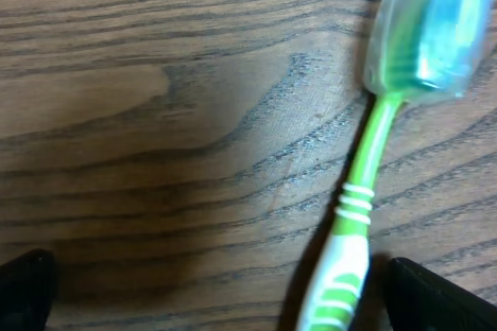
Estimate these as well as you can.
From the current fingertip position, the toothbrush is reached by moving 53 millimetres right, 56 millimetres up and 18 millimetres forward.
